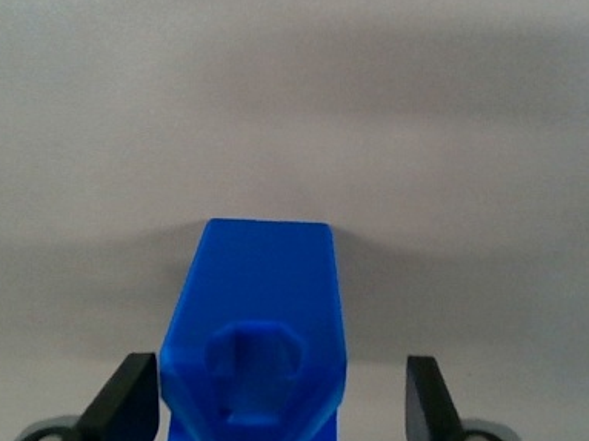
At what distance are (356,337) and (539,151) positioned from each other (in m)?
0.10

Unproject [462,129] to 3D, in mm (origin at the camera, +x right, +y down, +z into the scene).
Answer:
(59, -32, 203)

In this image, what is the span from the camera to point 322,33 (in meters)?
0.19

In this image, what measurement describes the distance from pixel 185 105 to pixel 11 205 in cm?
7.3

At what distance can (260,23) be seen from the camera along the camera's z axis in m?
0.19

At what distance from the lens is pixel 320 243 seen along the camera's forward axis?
203mm

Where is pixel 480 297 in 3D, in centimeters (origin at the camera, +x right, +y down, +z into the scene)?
(7.2, 3.0, 22.9)

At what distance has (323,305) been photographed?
0.558 feet

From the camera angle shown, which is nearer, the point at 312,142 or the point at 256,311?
the point at 256,311

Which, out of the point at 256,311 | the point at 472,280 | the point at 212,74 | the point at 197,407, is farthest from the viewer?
the point at 472,280

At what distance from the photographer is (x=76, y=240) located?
0.22m

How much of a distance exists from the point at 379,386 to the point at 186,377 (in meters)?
0.12

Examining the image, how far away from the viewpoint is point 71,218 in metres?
0.22

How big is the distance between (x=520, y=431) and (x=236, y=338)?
158mm

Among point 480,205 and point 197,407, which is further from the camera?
point 480,205

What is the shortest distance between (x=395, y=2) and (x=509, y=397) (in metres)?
0.17

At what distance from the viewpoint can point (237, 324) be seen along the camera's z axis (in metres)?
0.16

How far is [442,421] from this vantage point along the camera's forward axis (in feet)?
0.38

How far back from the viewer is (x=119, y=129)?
0.20m

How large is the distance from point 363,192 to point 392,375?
0.08 m

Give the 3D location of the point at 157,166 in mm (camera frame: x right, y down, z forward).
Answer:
(-48, -19, 209)

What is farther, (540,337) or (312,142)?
(540,337)

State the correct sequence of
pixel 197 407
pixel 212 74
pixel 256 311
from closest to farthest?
pixel 197 407
pixel 256 311
pixel 212 74
